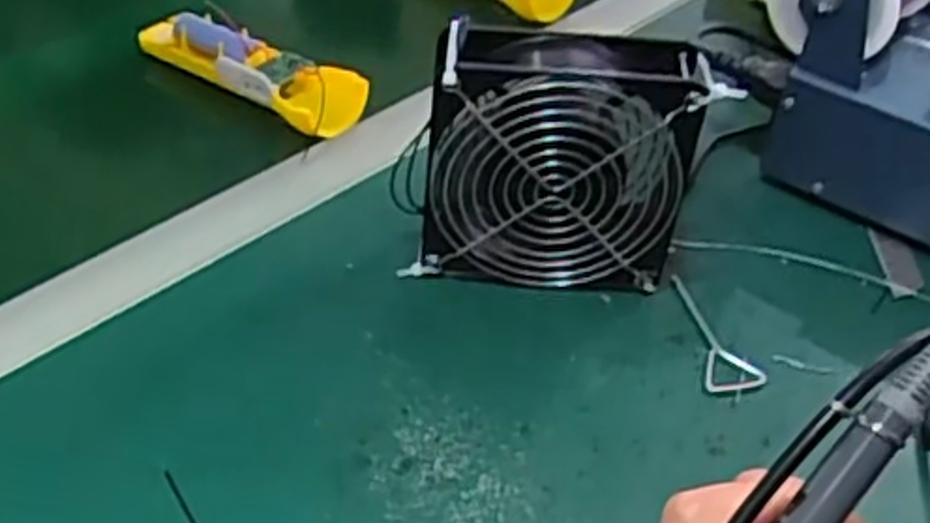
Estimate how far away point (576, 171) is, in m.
0.500
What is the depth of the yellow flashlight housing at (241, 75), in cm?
68.1
